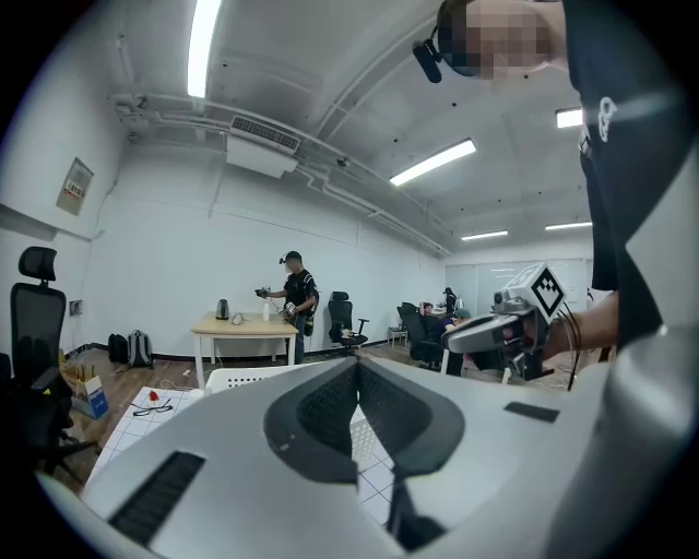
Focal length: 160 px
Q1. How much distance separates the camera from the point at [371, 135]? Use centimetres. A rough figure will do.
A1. 218

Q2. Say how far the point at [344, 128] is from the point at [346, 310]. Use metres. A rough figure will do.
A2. 3.09

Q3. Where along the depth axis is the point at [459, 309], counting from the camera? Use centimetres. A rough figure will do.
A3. 187

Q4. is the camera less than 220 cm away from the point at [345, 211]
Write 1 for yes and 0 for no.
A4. 0

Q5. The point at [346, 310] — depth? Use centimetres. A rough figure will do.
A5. 298

